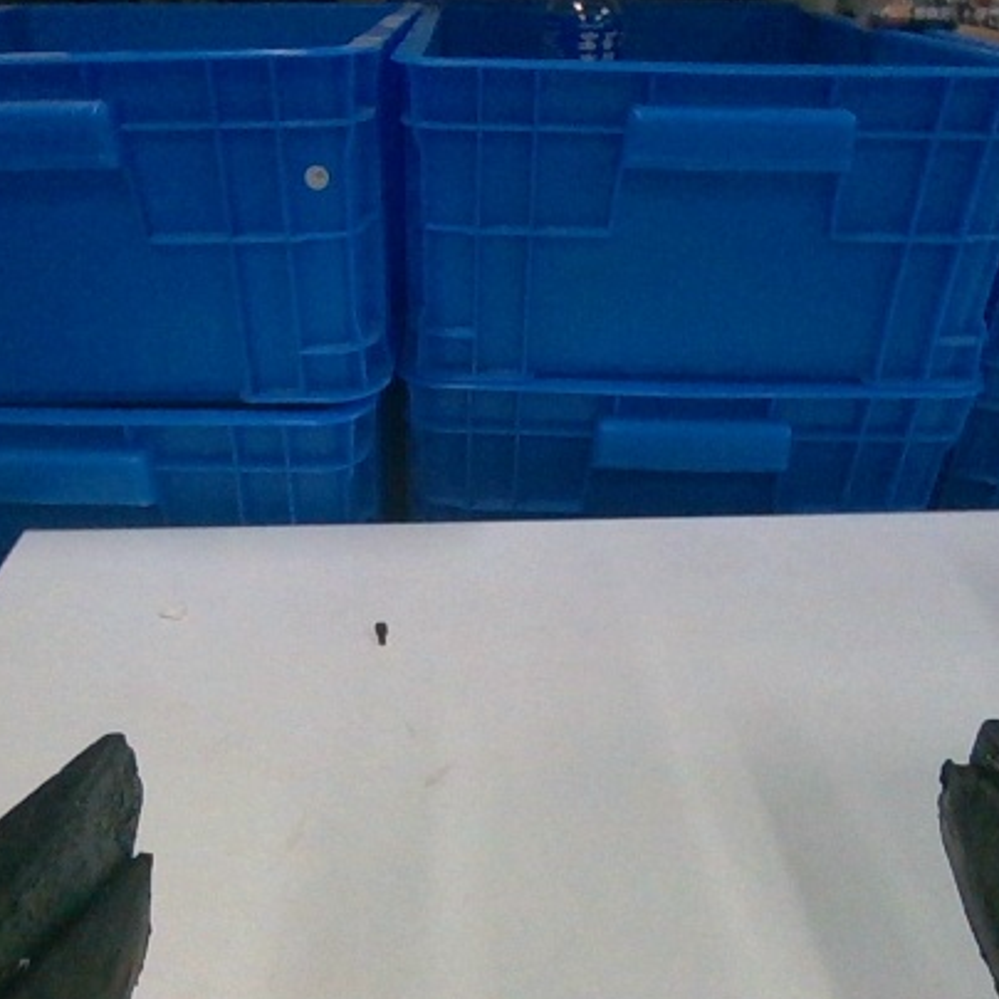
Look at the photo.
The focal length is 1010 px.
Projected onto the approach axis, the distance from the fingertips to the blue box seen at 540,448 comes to 41.2 centimeters.
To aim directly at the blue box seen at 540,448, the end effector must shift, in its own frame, down.
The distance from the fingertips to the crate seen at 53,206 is 41.9 centimeters.
